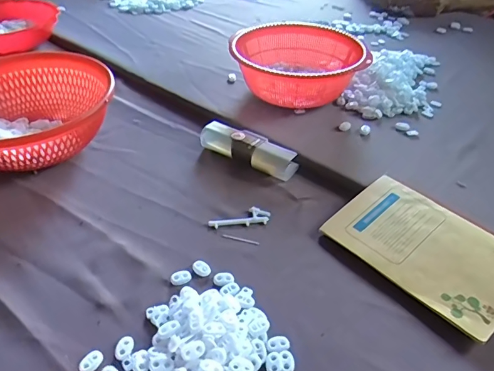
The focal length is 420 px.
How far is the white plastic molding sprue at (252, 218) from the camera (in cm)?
54.6
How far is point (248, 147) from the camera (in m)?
0.622
